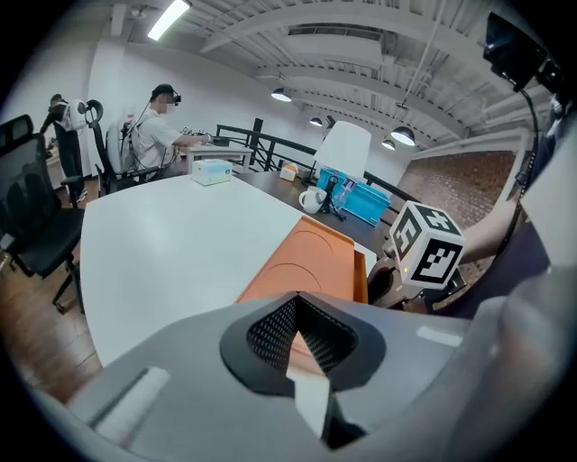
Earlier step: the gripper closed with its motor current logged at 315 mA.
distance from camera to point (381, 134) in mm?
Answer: 3481
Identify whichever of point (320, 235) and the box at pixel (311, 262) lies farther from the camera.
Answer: point (320, 235)
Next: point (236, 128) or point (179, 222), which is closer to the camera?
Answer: point (179, 222)
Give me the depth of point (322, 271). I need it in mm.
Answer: 218
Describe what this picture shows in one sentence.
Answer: A wide-angle view from a gripper shows an orange tray and a small box on a white table in a bright room, with a black-and-white marker cube to the right and people and office chairs in the background.
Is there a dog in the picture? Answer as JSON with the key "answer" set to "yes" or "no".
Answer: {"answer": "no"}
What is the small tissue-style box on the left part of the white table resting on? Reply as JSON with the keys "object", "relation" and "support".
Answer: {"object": "tissue-style box", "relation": "on", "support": "white table"}
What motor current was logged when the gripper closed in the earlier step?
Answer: 315 mA
